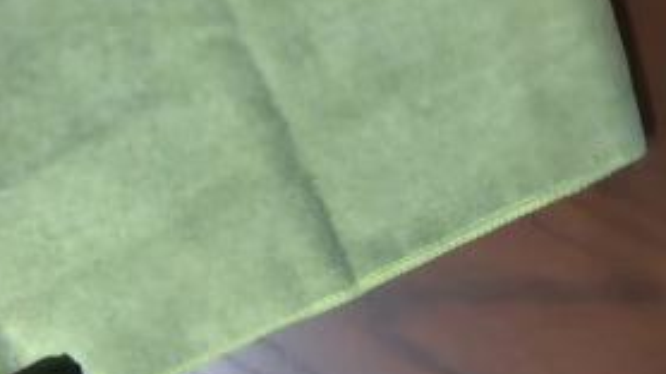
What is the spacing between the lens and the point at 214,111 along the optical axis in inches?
12.01

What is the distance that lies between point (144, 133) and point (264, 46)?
5.7cm

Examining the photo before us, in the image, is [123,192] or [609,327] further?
[123,192]

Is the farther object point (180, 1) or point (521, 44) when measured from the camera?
point (180, 1)

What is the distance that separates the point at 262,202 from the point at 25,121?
10.0 cm

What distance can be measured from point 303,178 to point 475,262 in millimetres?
72

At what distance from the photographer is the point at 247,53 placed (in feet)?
0.990

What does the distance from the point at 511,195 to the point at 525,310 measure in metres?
0.043

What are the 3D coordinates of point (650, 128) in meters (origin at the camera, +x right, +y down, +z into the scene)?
(0.117, -0.022, 0.275)

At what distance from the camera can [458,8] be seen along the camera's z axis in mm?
286

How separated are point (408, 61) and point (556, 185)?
72 millimetres

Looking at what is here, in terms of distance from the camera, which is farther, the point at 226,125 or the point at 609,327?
the point at 226,125

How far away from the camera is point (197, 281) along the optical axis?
12.16 inches

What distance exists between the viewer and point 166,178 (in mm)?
310

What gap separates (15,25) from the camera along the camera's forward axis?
31.9cm

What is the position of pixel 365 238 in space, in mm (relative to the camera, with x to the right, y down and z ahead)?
(13, 19, 296)

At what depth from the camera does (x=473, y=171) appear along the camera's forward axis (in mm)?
287

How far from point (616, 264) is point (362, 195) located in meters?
0.098

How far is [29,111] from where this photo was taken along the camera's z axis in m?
0.319

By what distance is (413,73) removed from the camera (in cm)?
29.0

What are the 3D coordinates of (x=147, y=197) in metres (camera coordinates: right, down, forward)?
(-0.070, 0.004, 0.311)
